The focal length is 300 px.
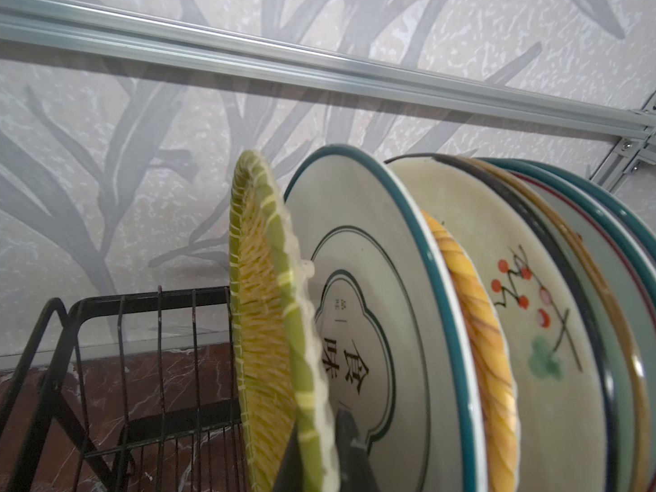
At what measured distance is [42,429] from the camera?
15.7cm

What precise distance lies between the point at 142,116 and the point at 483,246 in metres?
0.338

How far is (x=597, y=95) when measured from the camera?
0.471 meters

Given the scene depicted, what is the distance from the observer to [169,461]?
13.94 inches

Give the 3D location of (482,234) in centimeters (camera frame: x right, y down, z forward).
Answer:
(6.2, -0.4, 12.4)

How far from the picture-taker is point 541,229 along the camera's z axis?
10.4cm

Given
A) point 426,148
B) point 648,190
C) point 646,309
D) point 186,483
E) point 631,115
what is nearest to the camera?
point 646,309

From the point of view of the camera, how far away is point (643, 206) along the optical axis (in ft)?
1.742

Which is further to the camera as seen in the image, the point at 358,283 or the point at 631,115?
the point at 631,115

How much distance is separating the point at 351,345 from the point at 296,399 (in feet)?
0.292

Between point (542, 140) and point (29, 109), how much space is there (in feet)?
2.164

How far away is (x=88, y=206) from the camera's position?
0.344 meters

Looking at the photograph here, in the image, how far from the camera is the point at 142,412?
38.6 centimetres

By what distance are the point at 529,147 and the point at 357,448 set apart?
1.835ft

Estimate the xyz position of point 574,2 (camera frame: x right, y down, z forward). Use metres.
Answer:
(0.299, -0.275, 0.378)

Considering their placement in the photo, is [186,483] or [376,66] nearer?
[376,66]

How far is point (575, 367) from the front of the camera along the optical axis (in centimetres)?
9.4
